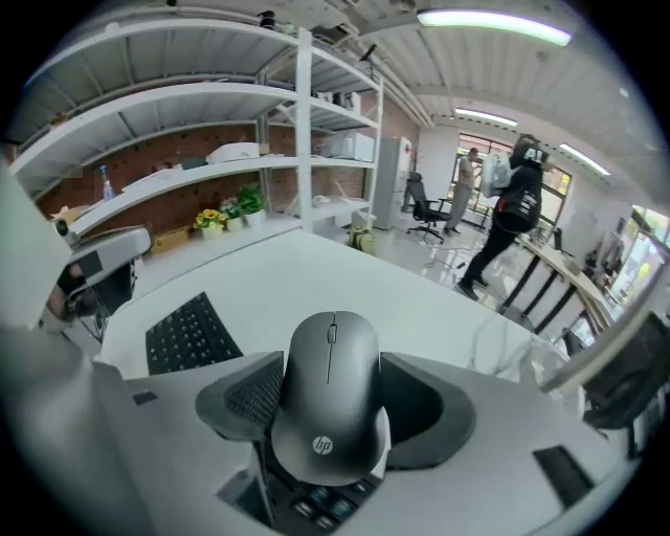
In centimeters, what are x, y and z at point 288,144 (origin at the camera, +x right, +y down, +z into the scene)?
(-44.9, -128.1, 130.4)

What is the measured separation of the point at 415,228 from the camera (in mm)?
2527

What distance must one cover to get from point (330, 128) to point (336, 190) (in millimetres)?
835

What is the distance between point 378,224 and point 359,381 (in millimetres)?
2733

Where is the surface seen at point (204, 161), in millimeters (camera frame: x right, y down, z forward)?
(-689, -597, 606)

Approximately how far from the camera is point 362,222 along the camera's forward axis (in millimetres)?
1960

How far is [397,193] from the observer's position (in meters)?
2.297

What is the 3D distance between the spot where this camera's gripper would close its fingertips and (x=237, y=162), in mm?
912

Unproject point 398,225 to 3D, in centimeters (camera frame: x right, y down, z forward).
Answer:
(123.4, -90.7, 283.6)

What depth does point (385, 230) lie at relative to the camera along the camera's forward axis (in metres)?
2.559

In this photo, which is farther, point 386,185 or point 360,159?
point 386,185

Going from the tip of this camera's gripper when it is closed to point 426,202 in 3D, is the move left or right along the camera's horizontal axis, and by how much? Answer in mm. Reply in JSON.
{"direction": "right", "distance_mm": 1461}

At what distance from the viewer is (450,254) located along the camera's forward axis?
79.32 inches

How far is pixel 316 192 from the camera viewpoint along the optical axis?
1.879 m

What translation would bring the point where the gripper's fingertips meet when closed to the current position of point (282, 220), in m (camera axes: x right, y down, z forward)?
(-0.367, -0.438, 0.989)

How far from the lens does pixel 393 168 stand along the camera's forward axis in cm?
200.1

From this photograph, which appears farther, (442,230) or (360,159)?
(442,230)

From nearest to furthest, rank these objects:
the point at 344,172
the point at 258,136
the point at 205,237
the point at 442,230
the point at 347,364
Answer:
the point at 347,364 < the point at 205,237 < the point at 258,136 < the point at 344,172 < the point at 442,230

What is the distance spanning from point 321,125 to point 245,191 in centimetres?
117.2

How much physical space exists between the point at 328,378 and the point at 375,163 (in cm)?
186.8

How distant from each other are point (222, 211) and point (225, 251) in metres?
0.297

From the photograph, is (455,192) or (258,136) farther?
(455,192)

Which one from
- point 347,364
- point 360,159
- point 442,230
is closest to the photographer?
point 347,364

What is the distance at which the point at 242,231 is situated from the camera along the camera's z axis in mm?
926

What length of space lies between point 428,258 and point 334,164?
1.616m

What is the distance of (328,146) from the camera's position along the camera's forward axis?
1316 millimetres
